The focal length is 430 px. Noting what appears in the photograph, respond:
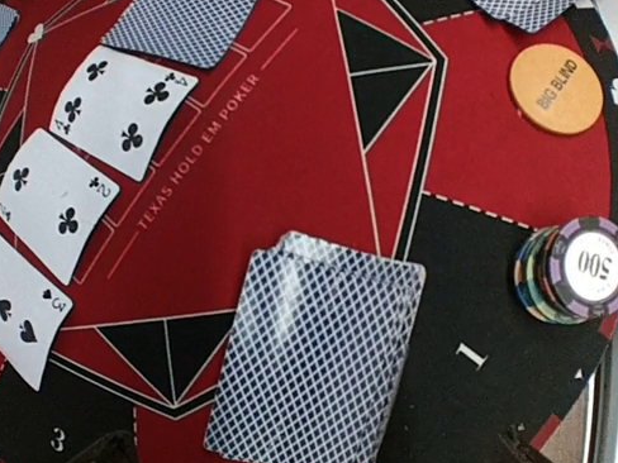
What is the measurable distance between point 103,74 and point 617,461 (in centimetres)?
33.4

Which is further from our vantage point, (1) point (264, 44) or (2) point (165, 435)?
(1) point (264, 44)

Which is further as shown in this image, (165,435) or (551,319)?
(165,435)

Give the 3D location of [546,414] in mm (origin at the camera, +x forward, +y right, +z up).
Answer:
(152, 102, -77)

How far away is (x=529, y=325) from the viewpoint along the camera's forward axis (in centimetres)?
16.0

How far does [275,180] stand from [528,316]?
0.125 m

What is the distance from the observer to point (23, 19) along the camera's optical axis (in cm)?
24.8

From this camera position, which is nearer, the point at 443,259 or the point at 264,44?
the point at 443,259

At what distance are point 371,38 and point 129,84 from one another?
0.422ft

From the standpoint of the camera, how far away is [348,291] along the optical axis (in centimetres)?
15.6

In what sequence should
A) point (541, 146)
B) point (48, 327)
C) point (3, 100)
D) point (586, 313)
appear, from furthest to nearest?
1. point (3, 100)
2. point (48, 327)
3. point (541, 146)
4. point (586, 313)

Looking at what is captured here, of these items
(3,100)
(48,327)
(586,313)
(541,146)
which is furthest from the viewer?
(3,100)

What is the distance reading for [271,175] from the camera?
190 millimetres

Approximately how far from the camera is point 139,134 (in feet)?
0.656

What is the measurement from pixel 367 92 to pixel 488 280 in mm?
99

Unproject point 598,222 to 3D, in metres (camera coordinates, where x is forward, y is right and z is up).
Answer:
(0.140, 0.113, 0.005)

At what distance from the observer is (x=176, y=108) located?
205 millimetres

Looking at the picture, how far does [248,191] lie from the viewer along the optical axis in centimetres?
19.1

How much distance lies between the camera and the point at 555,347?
15.6 centimetres

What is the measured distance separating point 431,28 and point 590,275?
0.136 metres

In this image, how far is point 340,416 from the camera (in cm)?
14.6

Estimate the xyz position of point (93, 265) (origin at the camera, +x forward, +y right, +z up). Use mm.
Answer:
(200, -111, -17)

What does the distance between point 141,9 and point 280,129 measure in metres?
0.129
